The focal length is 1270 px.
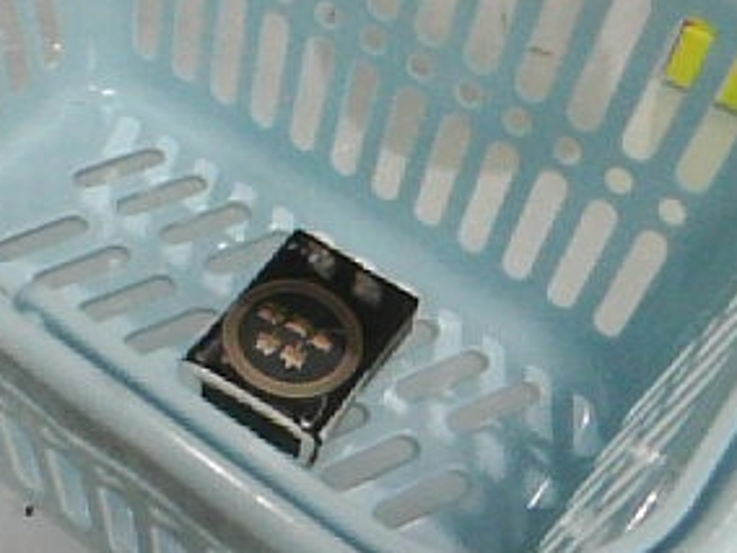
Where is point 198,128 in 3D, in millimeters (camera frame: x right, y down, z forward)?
(-68, -59, 514)

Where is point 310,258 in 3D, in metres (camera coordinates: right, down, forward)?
(-0.021, -0.006, 0.455)

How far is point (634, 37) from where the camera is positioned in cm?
38.1

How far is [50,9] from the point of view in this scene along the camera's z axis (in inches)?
18.79

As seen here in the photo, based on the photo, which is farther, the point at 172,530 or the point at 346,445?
the point at 346,445

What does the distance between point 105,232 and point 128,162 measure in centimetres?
3.7

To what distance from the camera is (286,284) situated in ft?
1.46

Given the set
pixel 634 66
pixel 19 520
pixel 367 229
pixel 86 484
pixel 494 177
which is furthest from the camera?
pixel 367 229

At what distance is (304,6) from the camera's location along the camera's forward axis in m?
0.45

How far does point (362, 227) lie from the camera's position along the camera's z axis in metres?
0.49

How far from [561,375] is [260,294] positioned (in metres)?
0.12

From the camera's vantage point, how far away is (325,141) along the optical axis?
48.1 cm

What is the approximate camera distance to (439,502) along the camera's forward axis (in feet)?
1.43

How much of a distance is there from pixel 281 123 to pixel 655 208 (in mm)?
149

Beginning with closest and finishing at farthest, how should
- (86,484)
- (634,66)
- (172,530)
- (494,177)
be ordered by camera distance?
(172,530)
(86,484)
(634,66)
(494,177)

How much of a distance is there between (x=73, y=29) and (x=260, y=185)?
93 millimetres

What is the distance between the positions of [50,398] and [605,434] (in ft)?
0.83

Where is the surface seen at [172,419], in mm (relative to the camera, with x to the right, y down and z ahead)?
(-37, 27, 239)

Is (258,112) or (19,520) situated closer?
(19,520)

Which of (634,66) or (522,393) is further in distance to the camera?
(522,393)

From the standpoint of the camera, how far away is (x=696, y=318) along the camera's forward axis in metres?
0.41

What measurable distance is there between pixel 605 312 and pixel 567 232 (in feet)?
0.11

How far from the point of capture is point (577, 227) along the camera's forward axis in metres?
0.44
